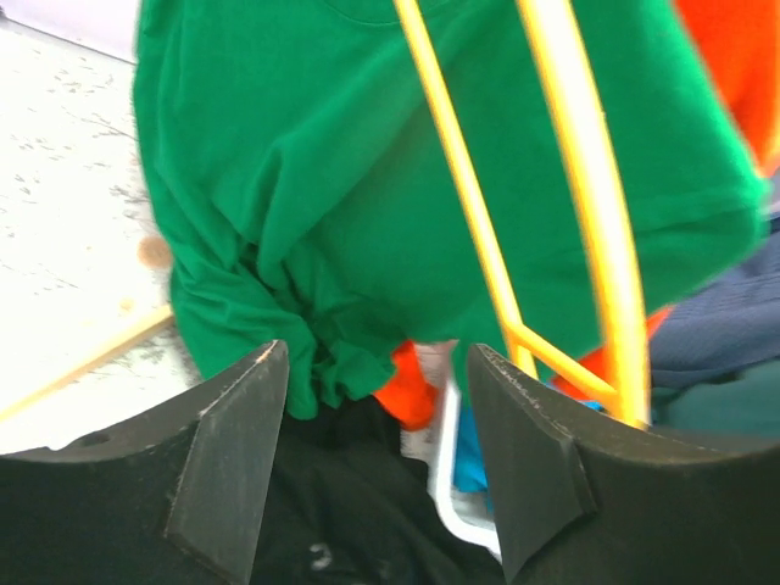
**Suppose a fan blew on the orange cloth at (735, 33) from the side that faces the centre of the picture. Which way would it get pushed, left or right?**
right

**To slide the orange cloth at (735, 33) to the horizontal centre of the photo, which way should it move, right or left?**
left

